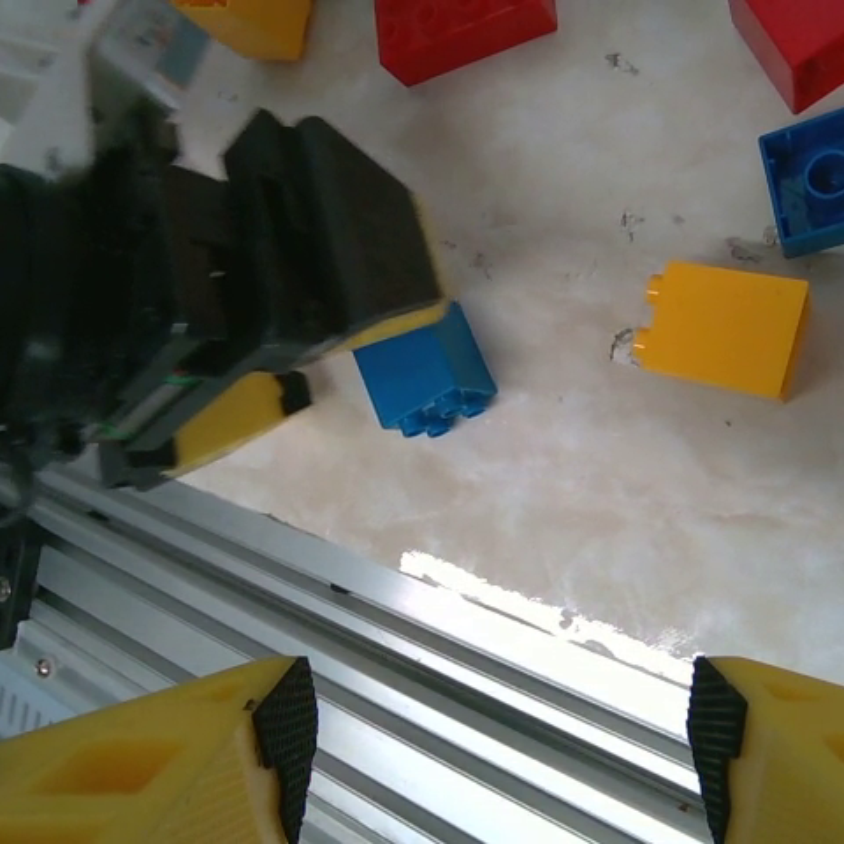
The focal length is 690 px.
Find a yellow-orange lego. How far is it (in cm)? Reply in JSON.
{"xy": [727, 324], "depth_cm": 18.6}
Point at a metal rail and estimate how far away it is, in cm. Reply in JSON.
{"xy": [503, 658], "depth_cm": 24.9}
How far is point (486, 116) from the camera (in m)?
0.254
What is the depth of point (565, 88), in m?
0.241
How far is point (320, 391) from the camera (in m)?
0.285
